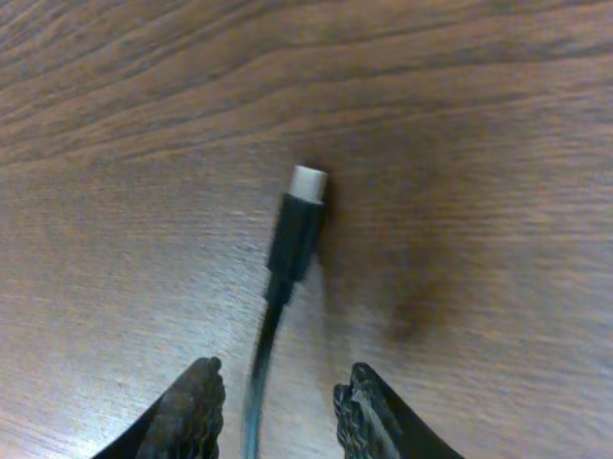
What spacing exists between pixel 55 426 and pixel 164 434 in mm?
214

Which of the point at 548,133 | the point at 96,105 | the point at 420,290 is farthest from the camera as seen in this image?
the point at 96,105

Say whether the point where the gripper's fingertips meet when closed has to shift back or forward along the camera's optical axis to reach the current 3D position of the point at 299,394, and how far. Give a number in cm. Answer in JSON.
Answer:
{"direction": "forward", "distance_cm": 2.8}

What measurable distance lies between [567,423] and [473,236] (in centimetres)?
4.4

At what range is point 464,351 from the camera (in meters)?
0.094

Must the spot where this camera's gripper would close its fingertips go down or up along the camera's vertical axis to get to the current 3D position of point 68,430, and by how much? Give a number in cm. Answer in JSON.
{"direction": "down", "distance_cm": 7.2}

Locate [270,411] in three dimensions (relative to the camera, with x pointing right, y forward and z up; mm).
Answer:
(-12, 131, -58)

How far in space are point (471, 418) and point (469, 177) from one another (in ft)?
0.187

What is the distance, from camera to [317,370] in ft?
0.382

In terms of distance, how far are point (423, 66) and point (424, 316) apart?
0.054 m

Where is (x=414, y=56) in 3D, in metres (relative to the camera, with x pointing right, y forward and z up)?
(0.020, 0.080, 0.033)

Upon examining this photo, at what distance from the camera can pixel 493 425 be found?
3.80 inches

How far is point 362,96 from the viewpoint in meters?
0.086

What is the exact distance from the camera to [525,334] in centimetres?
8.7

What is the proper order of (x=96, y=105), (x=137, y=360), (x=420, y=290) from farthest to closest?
(x=137, y=360)
(x=96, y=105)
(x=420, y=290)

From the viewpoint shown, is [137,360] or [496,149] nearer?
[496,149]

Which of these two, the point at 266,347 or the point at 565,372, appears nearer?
the point at 565,372

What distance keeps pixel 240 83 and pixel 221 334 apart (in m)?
0.076

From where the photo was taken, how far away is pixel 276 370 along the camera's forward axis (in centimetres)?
12.4

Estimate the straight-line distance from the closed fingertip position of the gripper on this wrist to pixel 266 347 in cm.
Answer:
1.7

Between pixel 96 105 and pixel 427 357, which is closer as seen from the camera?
pixel 427 357

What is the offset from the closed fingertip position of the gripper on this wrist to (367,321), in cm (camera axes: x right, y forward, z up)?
(2.0, 0.9, 1.2)

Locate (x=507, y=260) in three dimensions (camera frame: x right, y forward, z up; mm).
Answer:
(40, 84, -6)

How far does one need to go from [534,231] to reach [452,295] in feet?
0.069

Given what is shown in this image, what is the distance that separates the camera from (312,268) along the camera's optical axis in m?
0.106

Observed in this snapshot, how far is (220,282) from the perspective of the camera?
123mm

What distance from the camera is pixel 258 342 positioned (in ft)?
0.366
